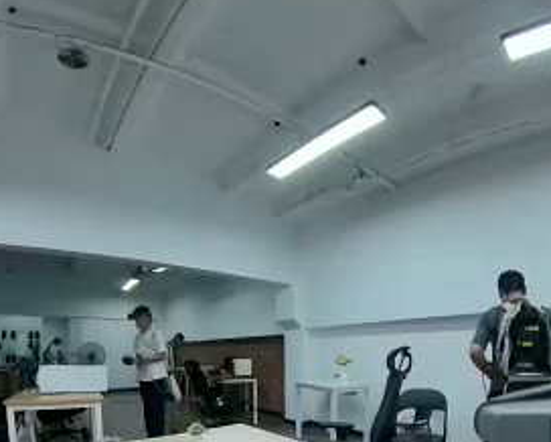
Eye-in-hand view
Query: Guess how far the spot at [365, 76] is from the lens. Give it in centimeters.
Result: Roughly 259.5cm from the viewpoint.
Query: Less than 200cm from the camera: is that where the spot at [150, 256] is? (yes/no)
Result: no
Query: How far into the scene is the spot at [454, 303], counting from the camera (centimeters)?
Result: It's roughly 267.8cm from the lens.
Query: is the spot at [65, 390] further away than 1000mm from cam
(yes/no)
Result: yes
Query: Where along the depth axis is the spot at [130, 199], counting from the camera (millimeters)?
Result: It's roughly 3218mm from the lens.
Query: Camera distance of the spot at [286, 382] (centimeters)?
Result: Somewhere near 394.1cm.
